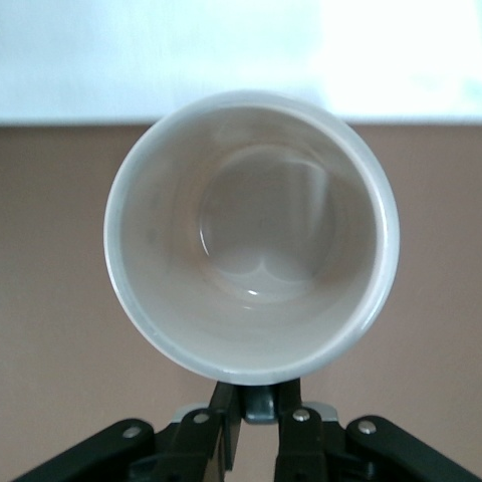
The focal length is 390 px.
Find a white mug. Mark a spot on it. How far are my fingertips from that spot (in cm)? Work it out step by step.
Where the fingertips would meet: pixel (261, 384), depth ~ 16.4 cm
White mug: pixel (251, 233), depth ~ 20.5 cm
Forward = object depth - fingertip depth = 20.5 - 16.4 = 4.1 cm
Right of the fingertips ~ -0.8 cm
Down from the fingertips ~ -6.5 cm
Distance = sqrt(forward**2 + right**2 + down**2) = sqrt(4.1**2 + (-0.8)**2 + (-6.5)**2) = 7.7 cm
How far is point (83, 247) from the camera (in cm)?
23.8
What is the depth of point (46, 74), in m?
0.23
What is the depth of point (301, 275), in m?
0.21
